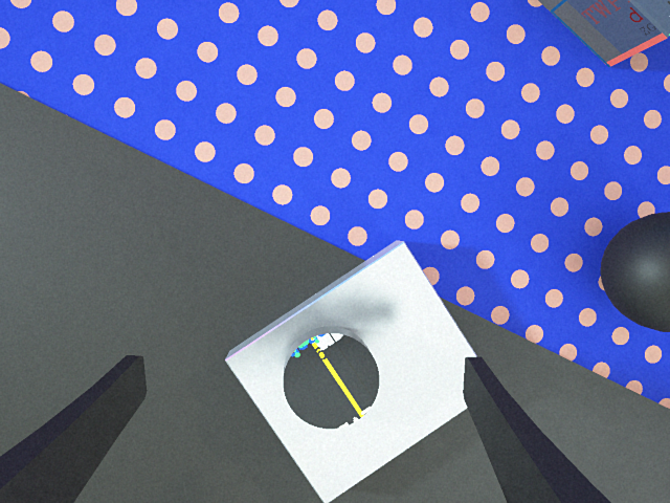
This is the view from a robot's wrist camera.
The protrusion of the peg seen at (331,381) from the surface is 1.2 cm.
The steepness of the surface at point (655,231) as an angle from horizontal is 65°.
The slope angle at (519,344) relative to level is 1°.
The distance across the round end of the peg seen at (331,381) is 3.2 cm.
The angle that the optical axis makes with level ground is 84°.
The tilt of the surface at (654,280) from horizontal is 50°.
